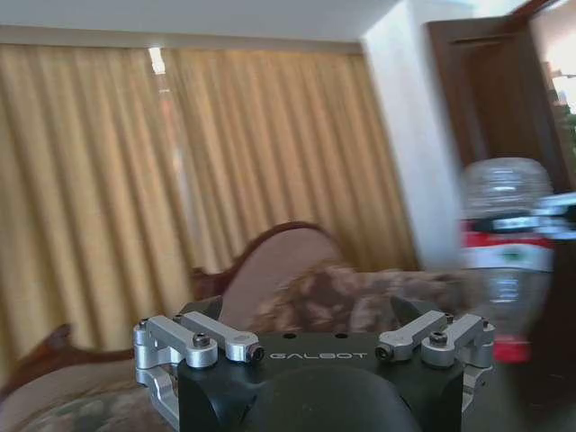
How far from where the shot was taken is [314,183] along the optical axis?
104.55 inches

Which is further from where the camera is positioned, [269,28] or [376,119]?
[376,119]

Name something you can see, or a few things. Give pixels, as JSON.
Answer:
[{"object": "bottle", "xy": [508, 271]}]

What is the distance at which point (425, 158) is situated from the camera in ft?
7.39

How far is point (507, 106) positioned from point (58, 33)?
2575 millimetres

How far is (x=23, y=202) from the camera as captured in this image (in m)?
1.81

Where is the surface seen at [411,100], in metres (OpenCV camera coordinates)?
(0.783, -0.772, 2.253)

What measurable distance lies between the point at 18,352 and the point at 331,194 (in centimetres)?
210.0

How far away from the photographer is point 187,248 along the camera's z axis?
2141mm

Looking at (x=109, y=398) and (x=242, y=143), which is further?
(x=242, y=143)

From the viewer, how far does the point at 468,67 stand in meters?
2.06

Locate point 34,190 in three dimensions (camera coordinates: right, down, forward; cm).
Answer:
(-133.1, -16.1, 183.9)

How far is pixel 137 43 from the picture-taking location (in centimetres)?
213.6

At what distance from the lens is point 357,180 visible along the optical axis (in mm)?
2835

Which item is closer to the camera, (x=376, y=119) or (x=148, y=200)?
(x=148, y=200)

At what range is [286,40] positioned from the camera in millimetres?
2460

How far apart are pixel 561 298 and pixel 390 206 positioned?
1281 millimetres

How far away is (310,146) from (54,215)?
1.71 meters
